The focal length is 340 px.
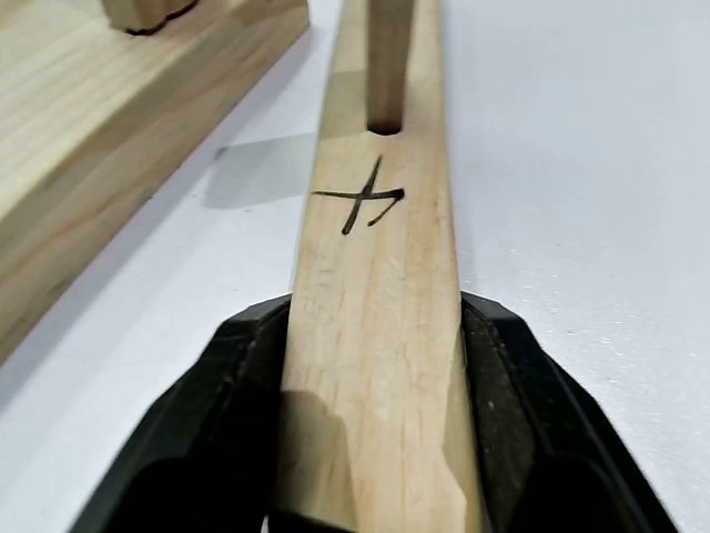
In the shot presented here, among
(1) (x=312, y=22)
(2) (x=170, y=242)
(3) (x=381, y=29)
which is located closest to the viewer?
(3) (x=381, y=29)

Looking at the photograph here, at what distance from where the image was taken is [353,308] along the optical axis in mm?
87

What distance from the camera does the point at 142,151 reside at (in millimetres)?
124

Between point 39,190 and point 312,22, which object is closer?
point 39,190

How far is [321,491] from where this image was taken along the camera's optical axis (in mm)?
69

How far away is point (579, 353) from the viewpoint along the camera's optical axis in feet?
0.333

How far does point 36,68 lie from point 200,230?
0.291 feet

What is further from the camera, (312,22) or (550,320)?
(312,22)

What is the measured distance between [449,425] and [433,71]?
12.3 cm

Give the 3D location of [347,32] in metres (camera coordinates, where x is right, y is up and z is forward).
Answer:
(-0.008, 0.104, 0.140)

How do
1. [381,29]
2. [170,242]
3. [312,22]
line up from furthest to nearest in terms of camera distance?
[312,22]
[170,242]
[381,29]

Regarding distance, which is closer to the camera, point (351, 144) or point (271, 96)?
point (351, 144)

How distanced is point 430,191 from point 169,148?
106 millimetres

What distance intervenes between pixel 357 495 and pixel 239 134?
0.146 meters

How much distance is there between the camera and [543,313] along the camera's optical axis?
0.108m

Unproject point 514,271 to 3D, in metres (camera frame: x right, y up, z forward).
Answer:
(0.050, 0.004, 0.115)

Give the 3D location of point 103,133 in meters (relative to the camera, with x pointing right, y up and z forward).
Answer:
(-0.086, 0.049, 0.110)

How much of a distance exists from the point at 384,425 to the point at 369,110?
0.309 feet

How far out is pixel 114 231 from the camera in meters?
0.122

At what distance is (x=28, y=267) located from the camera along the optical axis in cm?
9.9

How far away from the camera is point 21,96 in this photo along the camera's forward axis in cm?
11.5

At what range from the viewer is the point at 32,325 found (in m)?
0.105

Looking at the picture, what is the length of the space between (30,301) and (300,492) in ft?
0.336
